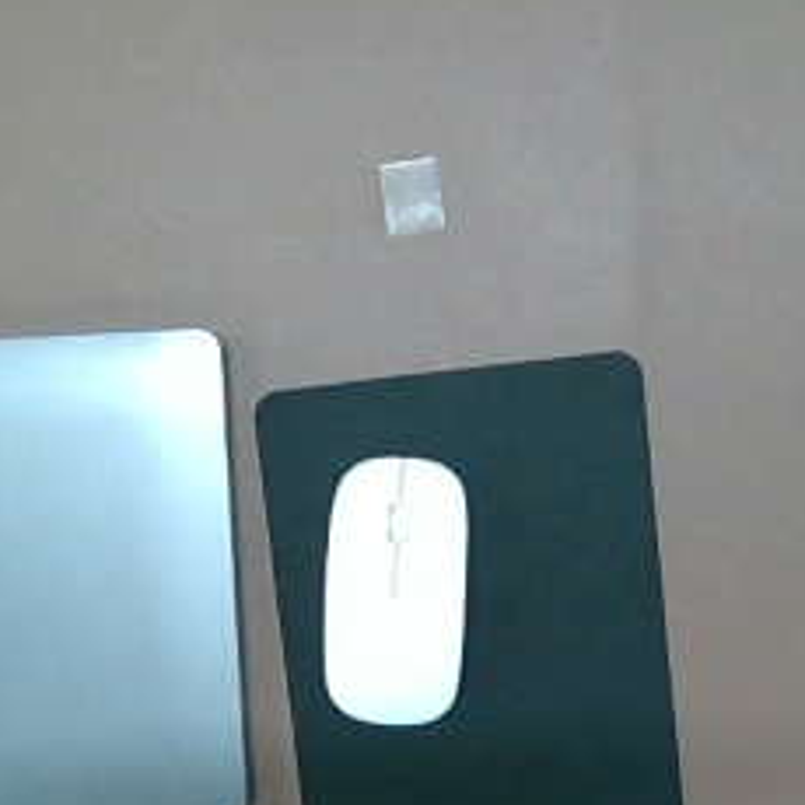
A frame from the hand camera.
> real length of the white mouse at (397, 568)? No need to be exact. Spell it out.
One hundred thirteen millimetres.
> How about the white mouse at (397, 568), does it exceed 100 millimetres across? True or false?
False.
